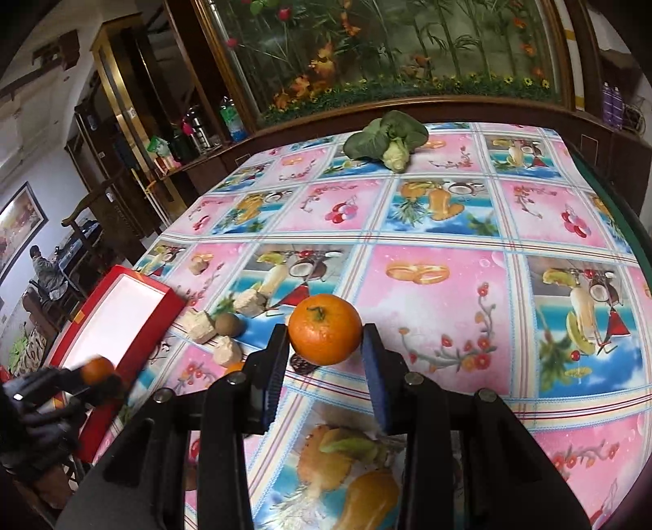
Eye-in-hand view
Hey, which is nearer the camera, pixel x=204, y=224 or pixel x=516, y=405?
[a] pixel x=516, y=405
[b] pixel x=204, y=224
[a] pixel x=516, y=405
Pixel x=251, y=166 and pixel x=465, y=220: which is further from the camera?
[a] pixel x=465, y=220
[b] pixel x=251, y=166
[b] pixel x=251, y=166
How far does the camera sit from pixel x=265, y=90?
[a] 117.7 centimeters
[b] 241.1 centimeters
[a] 117.7 centimeters
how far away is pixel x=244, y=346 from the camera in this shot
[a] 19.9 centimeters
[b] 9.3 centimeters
[a] 19.9 centimeters
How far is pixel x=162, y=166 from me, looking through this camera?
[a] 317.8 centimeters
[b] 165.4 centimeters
[b] 165.4 centimeters
